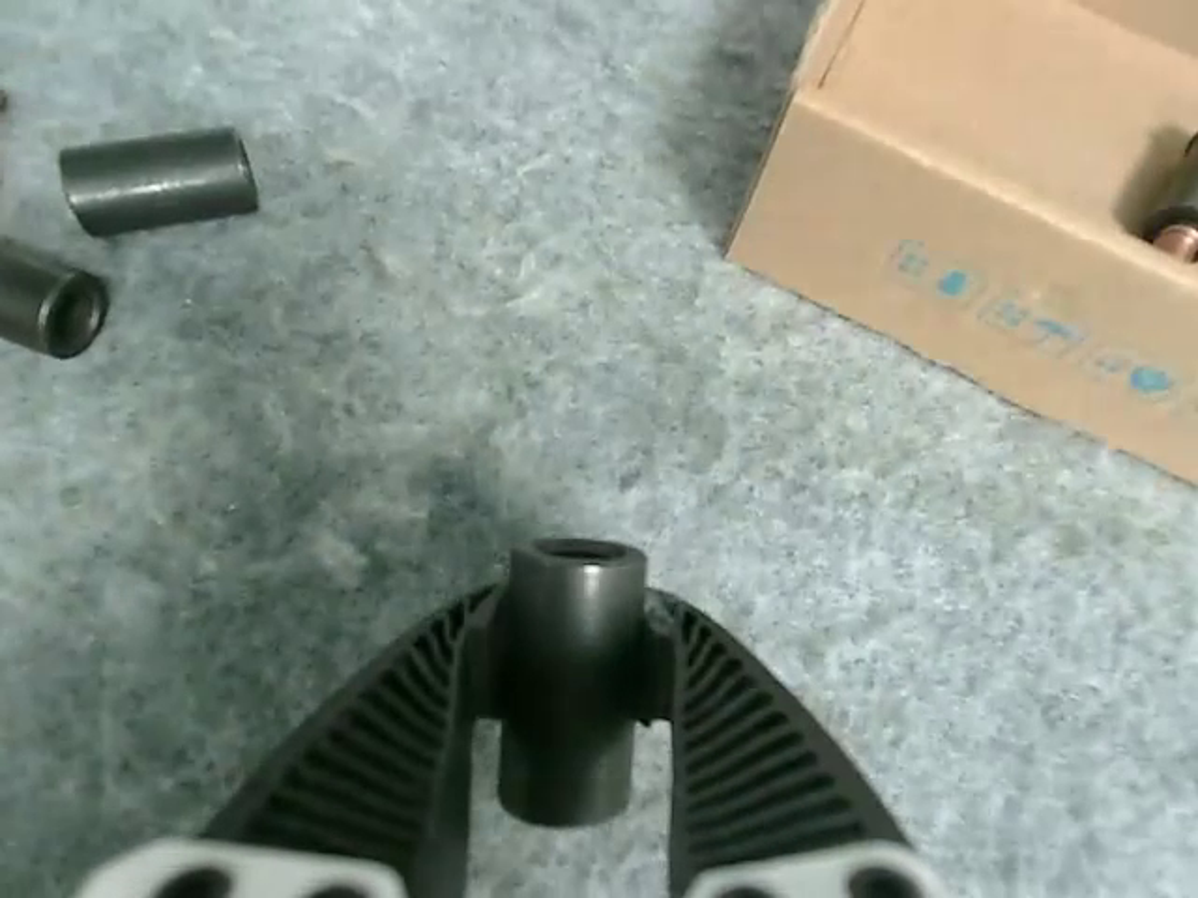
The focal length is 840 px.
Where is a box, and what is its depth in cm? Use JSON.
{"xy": [987, 92], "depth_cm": 23.7}
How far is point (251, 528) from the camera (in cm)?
15.9
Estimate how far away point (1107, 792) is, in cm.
16.5
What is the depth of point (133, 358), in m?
0.169
